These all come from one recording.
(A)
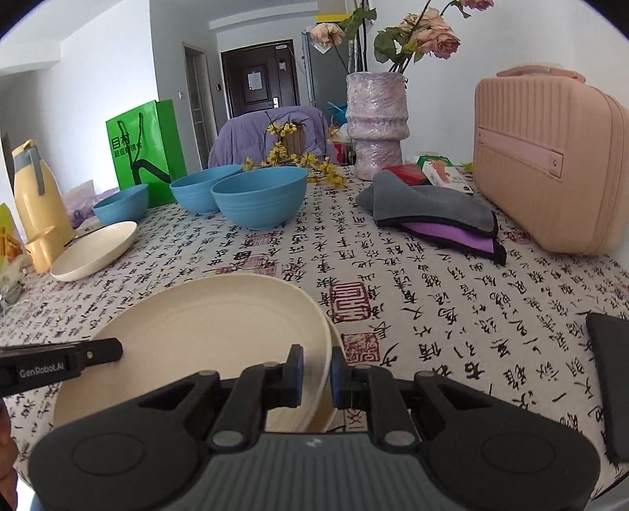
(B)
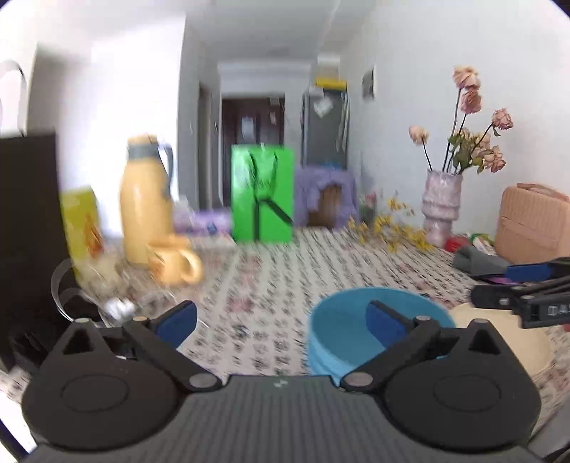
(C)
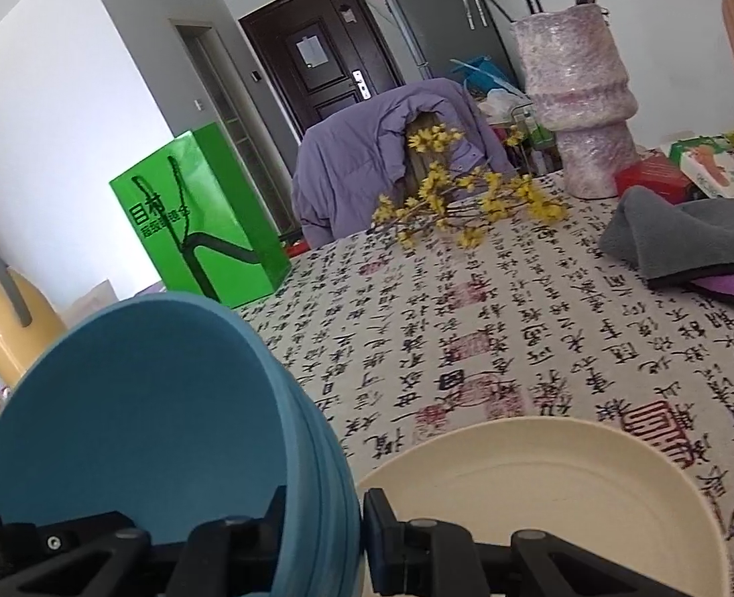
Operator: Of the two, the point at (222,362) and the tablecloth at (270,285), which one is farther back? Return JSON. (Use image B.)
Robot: {"estimate": "tablecloth at (270,285)"}
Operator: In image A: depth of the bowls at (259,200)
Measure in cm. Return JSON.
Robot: {"estimate_cm": 35.9}
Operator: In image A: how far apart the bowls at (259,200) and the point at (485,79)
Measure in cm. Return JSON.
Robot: {"estimate_cm": 43.5}
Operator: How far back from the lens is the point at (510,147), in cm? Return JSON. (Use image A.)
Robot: {"estimate_cm": 32.5}
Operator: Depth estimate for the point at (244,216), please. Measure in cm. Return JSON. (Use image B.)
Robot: {"estimate_cm": 74.3}
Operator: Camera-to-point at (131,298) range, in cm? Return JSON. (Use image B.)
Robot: {"estimate_cm": 43.3}
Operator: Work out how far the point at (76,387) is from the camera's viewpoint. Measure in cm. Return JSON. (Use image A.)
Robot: {"estimate_cm": 13.5}
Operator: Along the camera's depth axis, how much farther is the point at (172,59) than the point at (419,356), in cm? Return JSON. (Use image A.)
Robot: {"estimate_cm": 198.5}
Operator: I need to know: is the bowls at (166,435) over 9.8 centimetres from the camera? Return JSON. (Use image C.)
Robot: {"estimate": true}
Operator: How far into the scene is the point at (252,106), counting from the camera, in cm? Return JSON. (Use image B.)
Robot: {"estimate_cm": 451.7}
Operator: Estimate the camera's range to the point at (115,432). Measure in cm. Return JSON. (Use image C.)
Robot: {"estimate_cm": 16.7}
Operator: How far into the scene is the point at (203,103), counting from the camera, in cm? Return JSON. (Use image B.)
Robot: {"estimate_cm": 360.5}
